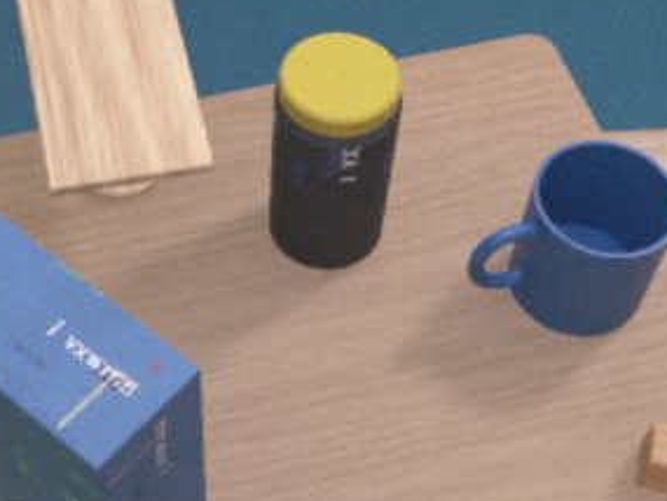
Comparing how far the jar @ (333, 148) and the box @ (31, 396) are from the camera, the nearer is the box.
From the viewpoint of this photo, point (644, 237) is 0.788 m away.
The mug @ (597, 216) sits 0.811 m from the camera.
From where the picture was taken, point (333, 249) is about 0.770 m away.
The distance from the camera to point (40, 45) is 0.761 m.
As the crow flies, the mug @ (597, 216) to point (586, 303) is 0.083 m.
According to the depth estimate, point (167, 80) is 0.751 m from the camera.
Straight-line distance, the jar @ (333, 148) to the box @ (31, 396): 0.259 m.
